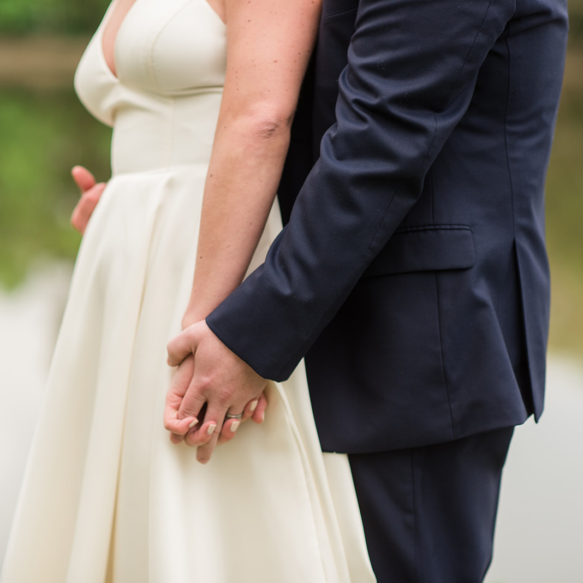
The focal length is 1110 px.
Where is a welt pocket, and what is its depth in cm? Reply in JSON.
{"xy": [425, 250], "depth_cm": 140.8}
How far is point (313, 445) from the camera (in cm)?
145.8
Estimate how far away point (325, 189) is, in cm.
135.1
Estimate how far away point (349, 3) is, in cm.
139.6
